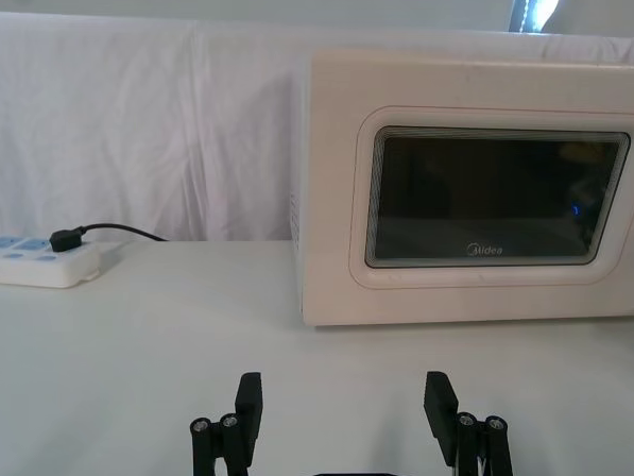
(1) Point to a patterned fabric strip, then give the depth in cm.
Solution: I can't tell, because I don't see any patterned fabric strip.
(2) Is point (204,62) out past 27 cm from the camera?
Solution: yep
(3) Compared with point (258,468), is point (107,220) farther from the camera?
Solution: yep
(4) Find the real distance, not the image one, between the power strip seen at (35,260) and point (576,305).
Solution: My estimate is 58.2 cm.
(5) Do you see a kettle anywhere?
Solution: nope
